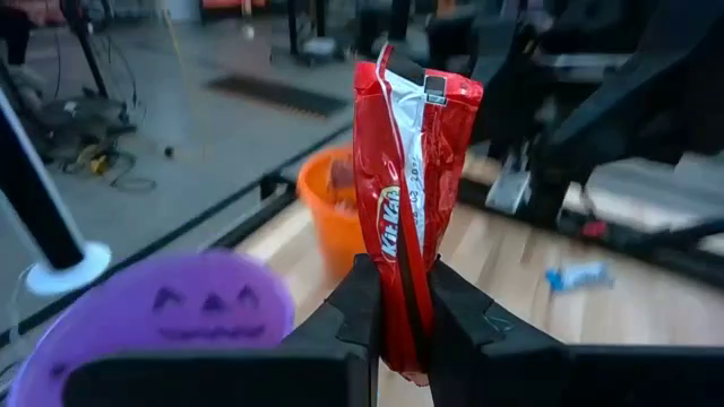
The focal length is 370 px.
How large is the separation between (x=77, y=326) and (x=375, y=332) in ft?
1.002

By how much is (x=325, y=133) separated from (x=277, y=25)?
349.3 centimetres

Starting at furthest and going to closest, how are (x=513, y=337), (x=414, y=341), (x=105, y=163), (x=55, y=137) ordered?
(x=55, y=137) → (x=105, y=163) → (x=414, y=341) → (x=513, y=337)

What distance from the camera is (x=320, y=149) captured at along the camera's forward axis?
8.453 feet

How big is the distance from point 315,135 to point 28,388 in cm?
260.8

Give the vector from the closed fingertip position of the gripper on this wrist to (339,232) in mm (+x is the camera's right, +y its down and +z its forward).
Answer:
(-38, 9, 300)

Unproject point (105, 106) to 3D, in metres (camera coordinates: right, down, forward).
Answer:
(-1.971, -0.762, 2.755)

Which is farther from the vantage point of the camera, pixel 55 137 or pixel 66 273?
pixel 55 137

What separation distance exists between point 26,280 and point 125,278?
1757 millimetres

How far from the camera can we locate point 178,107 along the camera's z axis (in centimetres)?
305.5

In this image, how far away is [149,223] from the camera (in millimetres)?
1873

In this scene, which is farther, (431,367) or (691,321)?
(691,321)

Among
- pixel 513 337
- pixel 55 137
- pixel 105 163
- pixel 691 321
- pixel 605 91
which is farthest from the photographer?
pixel 55 137

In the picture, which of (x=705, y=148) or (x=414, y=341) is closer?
(x=414, y=341)

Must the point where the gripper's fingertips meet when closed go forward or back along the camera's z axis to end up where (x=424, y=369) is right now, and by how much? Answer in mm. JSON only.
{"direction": "back", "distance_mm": 22}

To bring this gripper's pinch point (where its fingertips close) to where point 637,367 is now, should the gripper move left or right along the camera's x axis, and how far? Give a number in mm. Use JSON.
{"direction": "right", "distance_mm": 16}

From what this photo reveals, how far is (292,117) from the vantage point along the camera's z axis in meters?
3.009

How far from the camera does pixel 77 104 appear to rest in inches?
105.31

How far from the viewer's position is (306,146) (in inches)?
102.81

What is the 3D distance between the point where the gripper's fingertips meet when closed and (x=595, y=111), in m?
0.086

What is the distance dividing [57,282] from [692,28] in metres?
1.997

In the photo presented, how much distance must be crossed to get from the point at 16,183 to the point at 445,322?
1775mm

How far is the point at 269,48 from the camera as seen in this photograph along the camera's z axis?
4.596 meters

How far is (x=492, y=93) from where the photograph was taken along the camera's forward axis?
170 mm

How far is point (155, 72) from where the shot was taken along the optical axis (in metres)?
3.747

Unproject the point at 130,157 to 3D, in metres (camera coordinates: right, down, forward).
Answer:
(-1.543, -0.325, 2.391)

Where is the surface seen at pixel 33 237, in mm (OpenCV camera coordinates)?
(-1300, 121, 1421)
